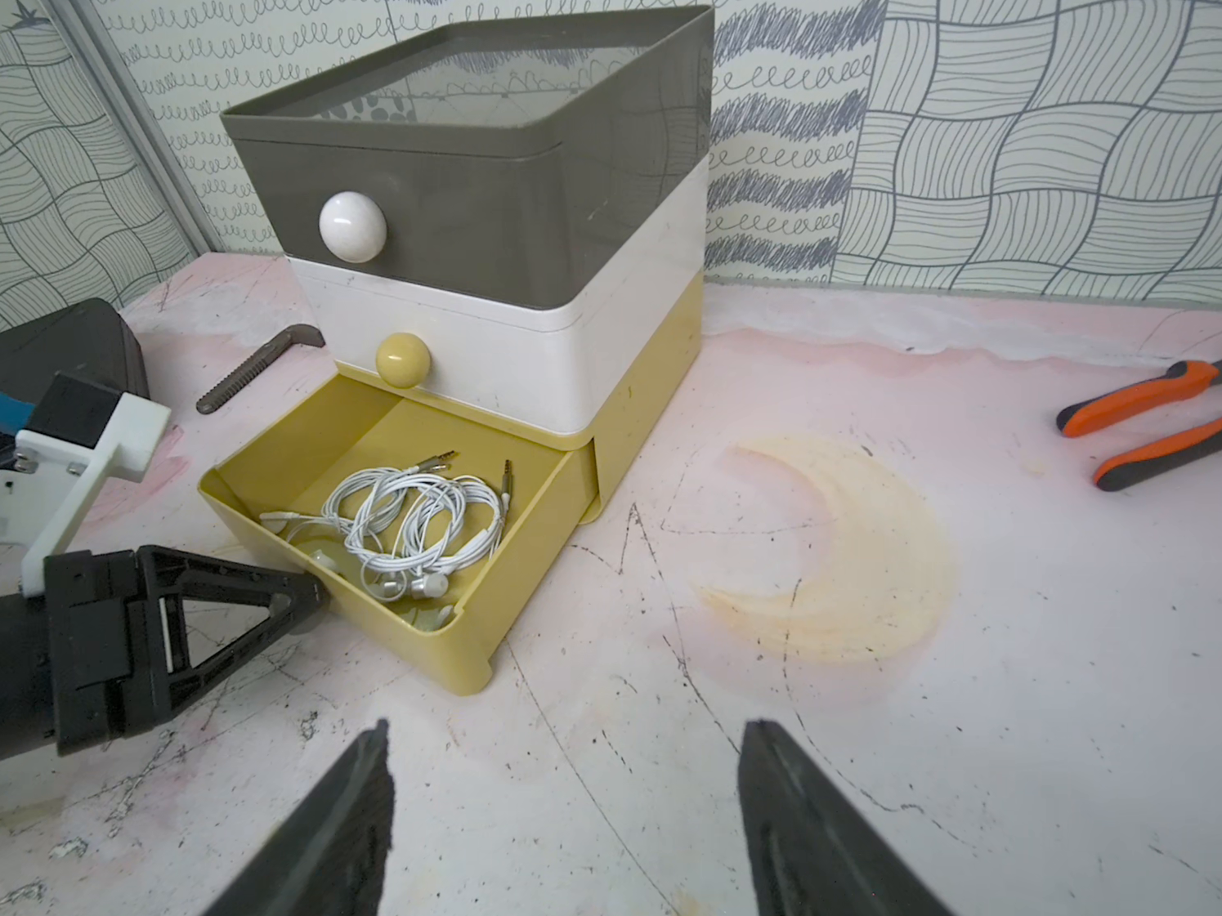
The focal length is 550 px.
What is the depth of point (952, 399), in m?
0.377
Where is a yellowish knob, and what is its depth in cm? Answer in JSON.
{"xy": [404, 354], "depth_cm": 29.2}
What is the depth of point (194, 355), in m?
0.553
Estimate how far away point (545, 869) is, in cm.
22.6
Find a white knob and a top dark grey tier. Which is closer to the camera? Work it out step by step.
White knob: pixel (350, 217), depth ≈ 24.3 cm
Top dark grey tier: pixel (518, 136), depth ≈ 19.5 cm
Compare the depths: 19.5 < 24.3
Answer: top dark grey tier
